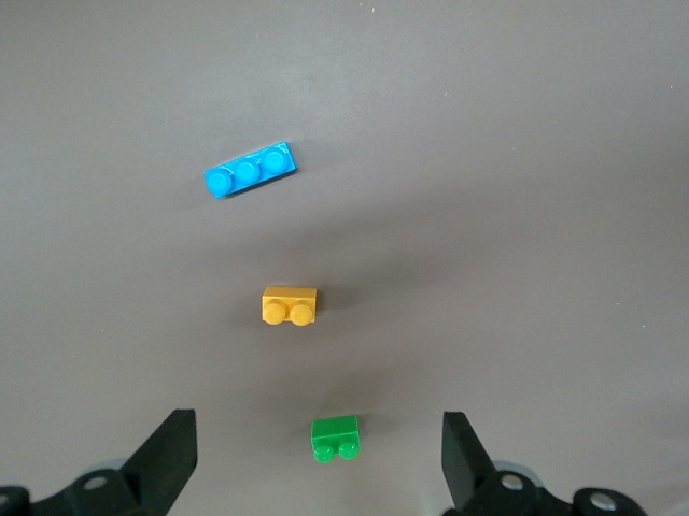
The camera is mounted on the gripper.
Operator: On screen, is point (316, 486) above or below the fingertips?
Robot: Below
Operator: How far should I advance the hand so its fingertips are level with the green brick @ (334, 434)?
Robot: ~14.2 inches
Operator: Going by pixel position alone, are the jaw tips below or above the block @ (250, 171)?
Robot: Below
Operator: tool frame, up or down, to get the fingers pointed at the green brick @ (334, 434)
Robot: Down
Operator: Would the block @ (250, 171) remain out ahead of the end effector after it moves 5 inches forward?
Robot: Yes
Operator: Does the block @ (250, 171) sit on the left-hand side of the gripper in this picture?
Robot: Yes
